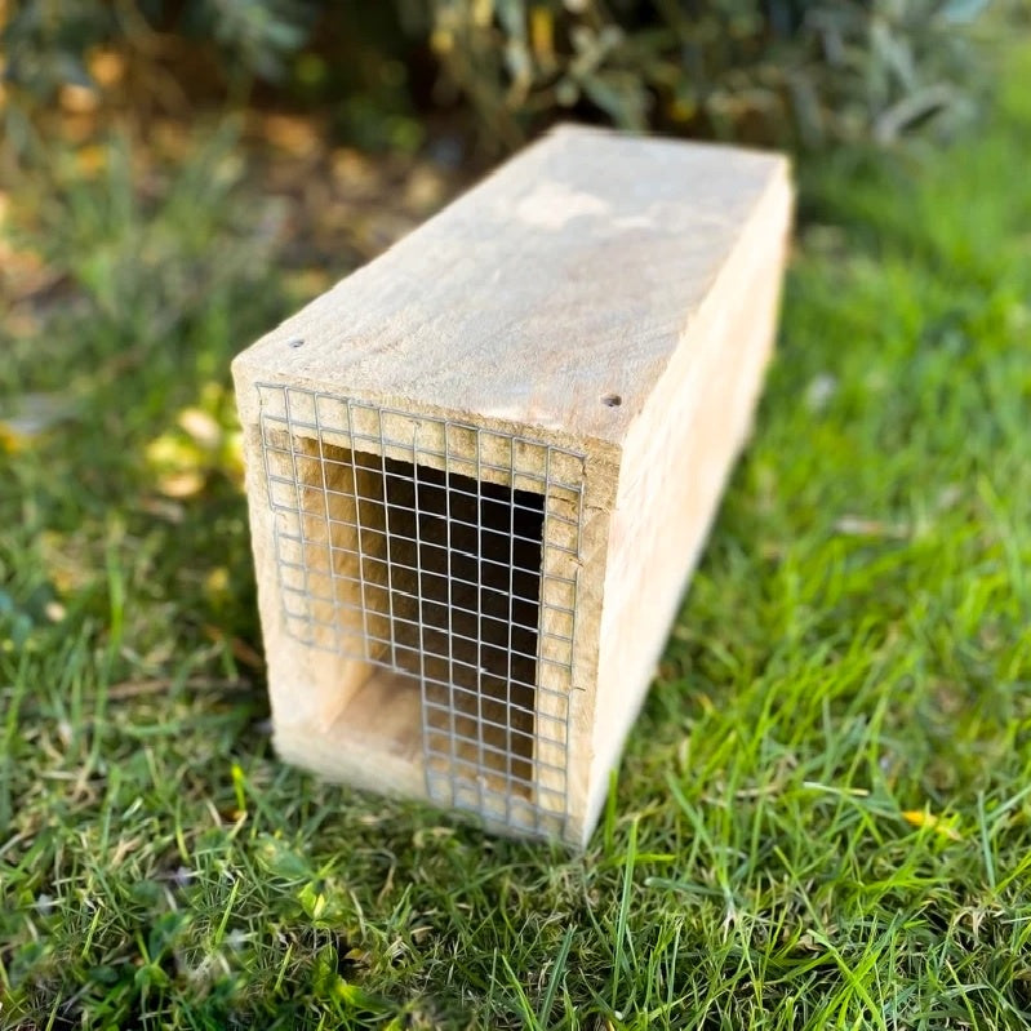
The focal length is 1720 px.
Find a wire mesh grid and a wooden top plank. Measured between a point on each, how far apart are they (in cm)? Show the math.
Wire mesh grid: at (436, 582), depth: about 77.3 cm
Wooden top plank: at (534, 285), depth: about 77.2 cm
Offset in the image plane: about 14.1 cm
Depth offset = 77.3 - 77.2 = 0.1 cm
Distance = sqrt(offset in the image plane^2 + depth offset^2) = sqrt(14.1^2 + 0.1^2) = 14.1 cm
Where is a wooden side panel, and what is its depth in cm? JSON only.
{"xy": [684, 472], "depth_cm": 82.9}
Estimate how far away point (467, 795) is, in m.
0.782
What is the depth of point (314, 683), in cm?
78.3
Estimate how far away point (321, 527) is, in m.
0.749
